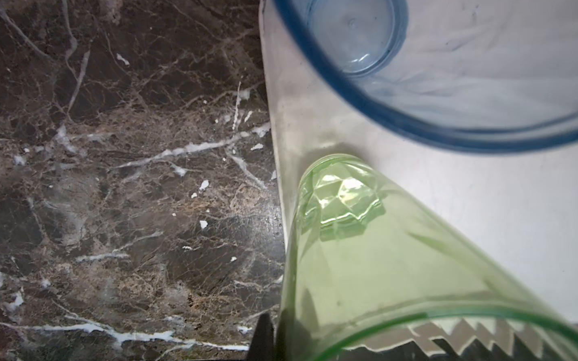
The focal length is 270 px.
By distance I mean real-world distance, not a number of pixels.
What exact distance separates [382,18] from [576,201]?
18.1 cm

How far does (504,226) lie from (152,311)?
11.43 inches

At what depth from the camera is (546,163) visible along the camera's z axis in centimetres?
19.0

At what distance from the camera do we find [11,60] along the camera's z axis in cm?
17.9

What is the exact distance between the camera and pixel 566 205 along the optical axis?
199 millimetres

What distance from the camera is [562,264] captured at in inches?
8.39

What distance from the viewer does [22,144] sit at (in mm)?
198

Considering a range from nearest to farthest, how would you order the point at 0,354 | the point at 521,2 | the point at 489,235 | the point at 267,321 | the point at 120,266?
1. the point at 267,321
2. the point at 521,2
3. the point at 489,235
4. the point at 120,266
5. the point at 0,354

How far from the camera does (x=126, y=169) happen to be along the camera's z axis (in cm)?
20.2

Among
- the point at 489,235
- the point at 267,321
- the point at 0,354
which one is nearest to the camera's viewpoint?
the point at 267,321

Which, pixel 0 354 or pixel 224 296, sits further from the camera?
pixel 0 354

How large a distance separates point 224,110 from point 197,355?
8.44 inches

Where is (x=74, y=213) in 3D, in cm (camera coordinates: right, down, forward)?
(-17.4, 2.5, 21.4)

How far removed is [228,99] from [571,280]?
285mm

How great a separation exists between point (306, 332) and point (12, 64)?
249mm

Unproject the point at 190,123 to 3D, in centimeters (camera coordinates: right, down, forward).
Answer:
(-7.0, -3.8, 19.0)

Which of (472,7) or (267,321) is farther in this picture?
(472,7)

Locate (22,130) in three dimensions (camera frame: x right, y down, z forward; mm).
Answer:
(-198, -35, 194)

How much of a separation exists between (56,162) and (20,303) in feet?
0.471

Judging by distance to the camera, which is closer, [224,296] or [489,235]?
[489,235]

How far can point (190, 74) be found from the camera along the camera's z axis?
0.591 feet

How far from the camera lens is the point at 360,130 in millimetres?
186

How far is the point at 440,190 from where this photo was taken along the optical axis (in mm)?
198
